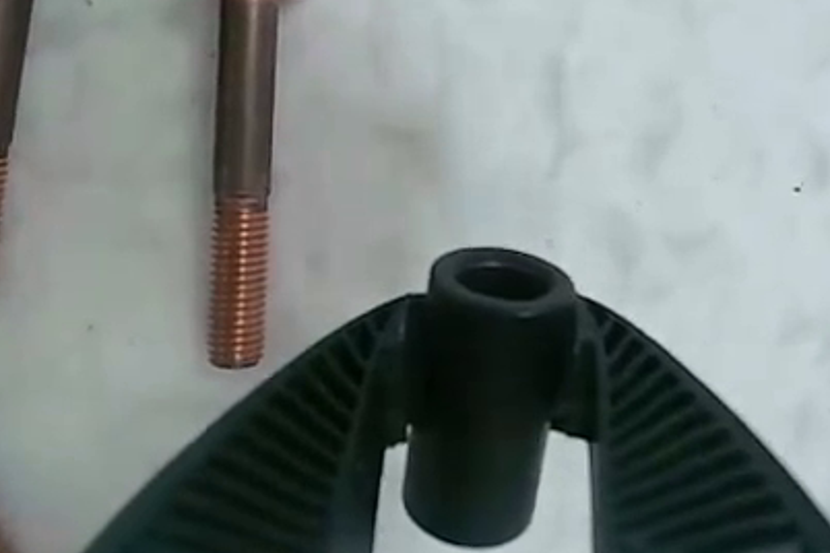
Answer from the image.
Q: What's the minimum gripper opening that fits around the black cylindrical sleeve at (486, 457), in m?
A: Something like 0.019 metres.
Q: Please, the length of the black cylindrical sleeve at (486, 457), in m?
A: That's around 0.040 metres.
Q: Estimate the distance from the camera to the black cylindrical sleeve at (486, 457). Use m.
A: Around 0.121 metres.
